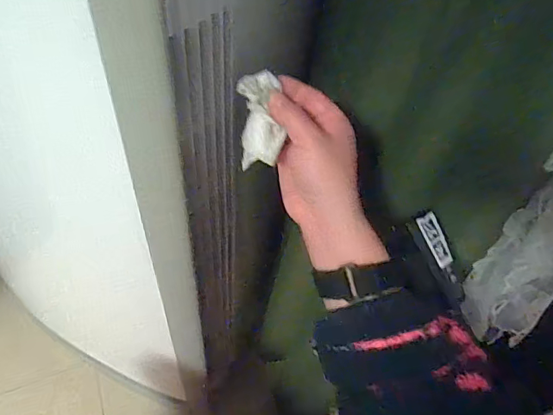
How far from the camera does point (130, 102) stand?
0.311 metres

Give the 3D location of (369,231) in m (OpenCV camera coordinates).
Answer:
(0.069, 0.017, 0.337)

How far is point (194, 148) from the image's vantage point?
0.385 metres

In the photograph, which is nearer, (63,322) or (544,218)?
(544,218)

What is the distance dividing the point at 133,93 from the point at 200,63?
0.193 feet

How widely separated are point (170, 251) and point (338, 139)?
0.705ft

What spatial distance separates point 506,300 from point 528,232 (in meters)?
0.099

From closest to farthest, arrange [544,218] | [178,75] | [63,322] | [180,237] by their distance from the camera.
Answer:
1. [178,75]
2. [544,218]
3. [180,237]
4. [63,322]

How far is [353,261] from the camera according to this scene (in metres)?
0.334

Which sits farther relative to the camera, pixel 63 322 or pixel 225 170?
pixel 63 322

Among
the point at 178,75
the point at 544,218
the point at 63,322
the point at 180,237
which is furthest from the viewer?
the point at 63,322

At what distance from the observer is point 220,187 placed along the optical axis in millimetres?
461

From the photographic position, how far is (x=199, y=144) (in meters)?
0.388

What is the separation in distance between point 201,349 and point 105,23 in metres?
0.479

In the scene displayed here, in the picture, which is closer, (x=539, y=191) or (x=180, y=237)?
(x=539, y=191)

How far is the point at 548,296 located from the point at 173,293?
0.382m

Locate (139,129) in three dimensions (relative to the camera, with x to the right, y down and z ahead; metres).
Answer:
(-0.108, -0.062, 0.332)

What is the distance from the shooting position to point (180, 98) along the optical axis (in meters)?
0.330

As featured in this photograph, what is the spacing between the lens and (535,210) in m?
0.351

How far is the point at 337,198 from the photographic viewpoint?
0.334 metres

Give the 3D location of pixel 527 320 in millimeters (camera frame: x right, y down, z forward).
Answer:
(238, 105, 443)

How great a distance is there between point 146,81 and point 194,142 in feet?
0.282

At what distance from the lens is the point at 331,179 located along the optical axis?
33.2cm
